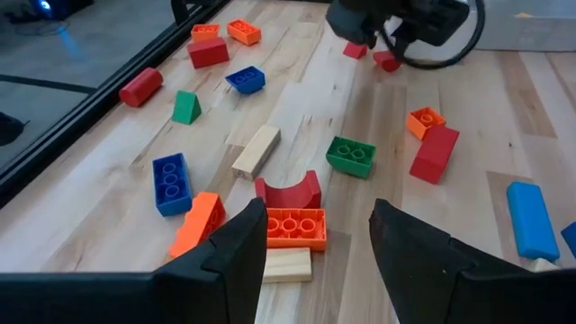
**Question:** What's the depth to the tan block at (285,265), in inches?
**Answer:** Approximately 9.4 in

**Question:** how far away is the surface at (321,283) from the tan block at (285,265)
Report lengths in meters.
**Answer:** Approximately 0.034 m

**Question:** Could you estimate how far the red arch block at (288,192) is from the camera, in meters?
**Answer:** Approximately 0.297 m

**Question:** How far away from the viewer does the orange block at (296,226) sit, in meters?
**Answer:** Approximately 0.254 m

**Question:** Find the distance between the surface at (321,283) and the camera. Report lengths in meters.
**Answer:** Approximately 0.241 m

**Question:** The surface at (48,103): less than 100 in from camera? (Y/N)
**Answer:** Y

